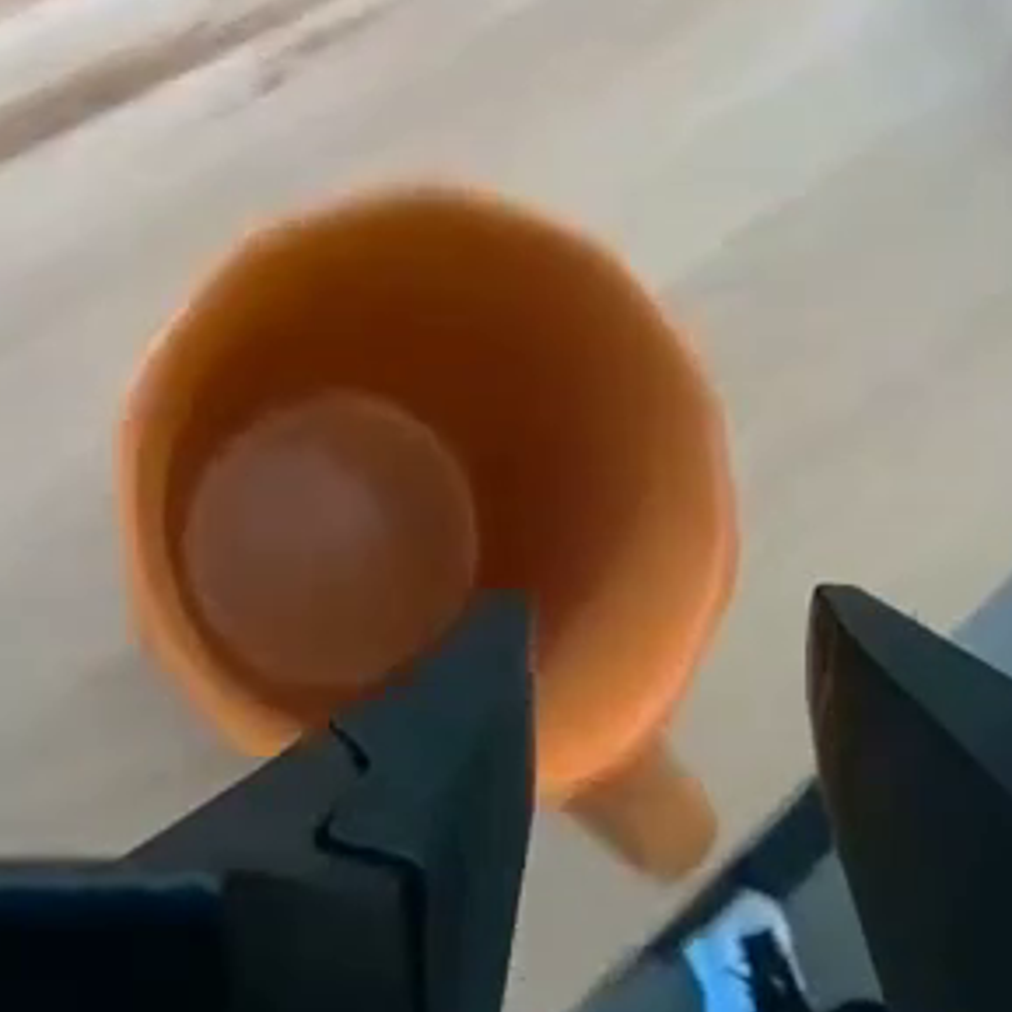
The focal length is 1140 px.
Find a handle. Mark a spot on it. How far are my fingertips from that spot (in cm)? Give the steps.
Where the fingertips would meet: pixel (693, 641), depth ≈ 11.0 cm
Handle: pixel (646, 807), depth ≈ 27.2 cm
Ahead = object depth - fingertip depth = 27.2 - 11.0 = 16.2 cm
Right of the fingertips ≈ 0.4 cm
Down from the fingertips ≈ 6.9 cm
Distance = sqrt(ahead^2 + right^2 + down^2) = sqrt(16.2^2 + 0.4^2 + 6.9^2) = 17.6 cm
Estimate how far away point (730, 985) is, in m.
1.304
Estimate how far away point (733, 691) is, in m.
0.291
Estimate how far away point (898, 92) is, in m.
0.336
